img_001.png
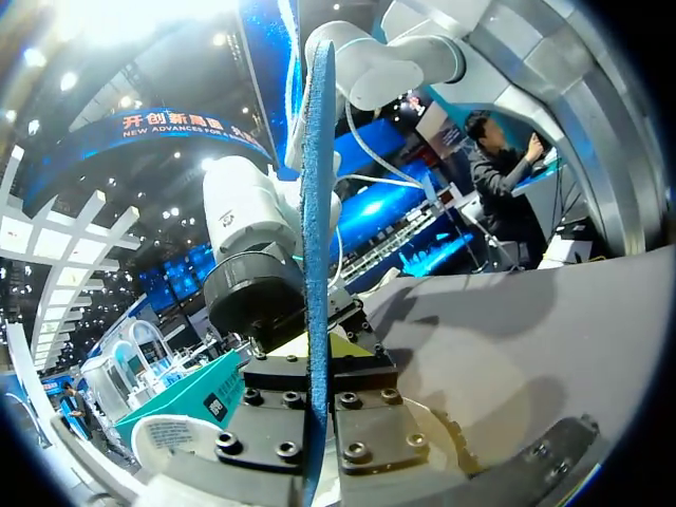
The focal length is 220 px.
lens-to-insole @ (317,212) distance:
0.07 m
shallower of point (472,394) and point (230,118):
point (472,394)
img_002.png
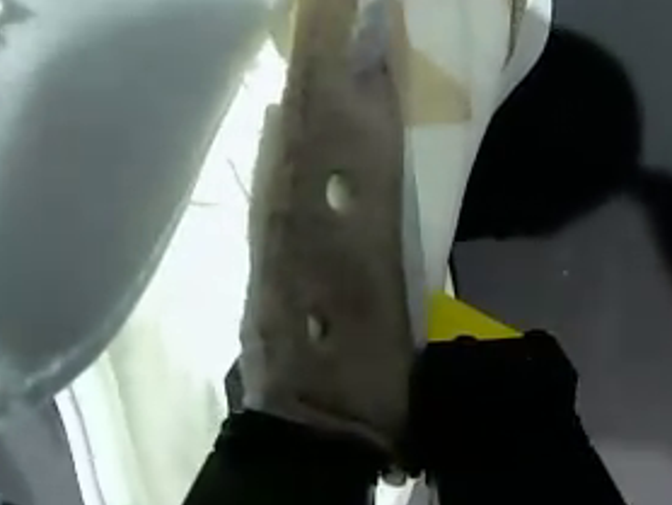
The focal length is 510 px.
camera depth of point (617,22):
0.13 m
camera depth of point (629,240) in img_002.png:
0.15 m
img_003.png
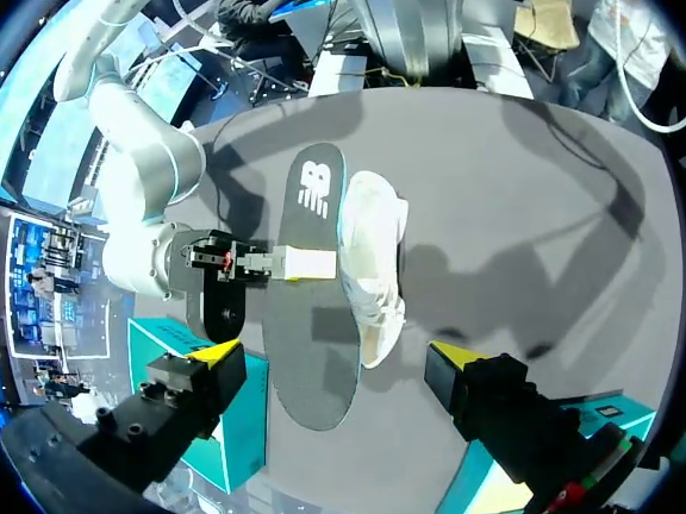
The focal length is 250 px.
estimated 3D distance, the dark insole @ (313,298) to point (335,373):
0.06 m
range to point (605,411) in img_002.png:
0.17 m
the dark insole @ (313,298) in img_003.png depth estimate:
0.20 m
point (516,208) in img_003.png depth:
0.35 m
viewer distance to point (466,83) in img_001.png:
0.32 m
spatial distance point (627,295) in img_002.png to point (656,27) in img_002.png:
0.09 m
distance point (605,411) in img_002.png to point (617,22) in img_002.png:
0.14 m
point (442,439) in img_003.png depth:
0.33 m
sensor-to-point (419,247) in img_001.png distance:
2.32 m
